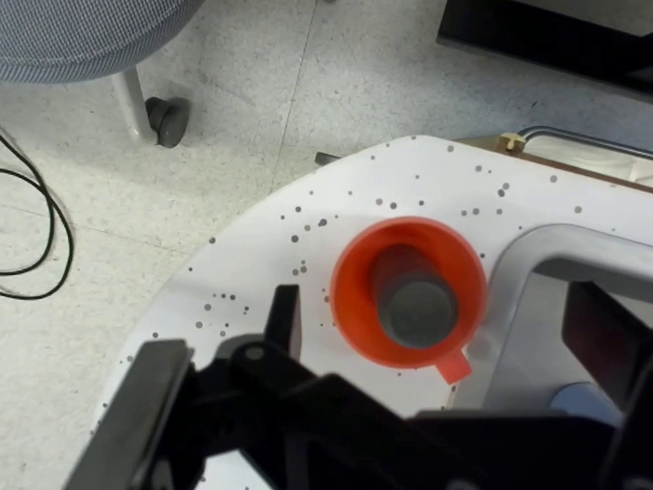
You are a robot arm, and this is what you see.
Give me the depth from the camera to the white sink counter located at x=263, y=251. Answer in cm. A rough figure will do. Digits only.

22

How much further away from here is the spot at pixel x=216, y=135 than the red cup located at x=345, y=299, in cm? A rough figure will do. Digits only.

59

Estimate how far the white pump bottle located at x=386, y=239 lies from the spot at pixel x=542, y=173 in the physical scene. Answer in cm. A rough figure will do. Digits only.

no white pump bottle visible

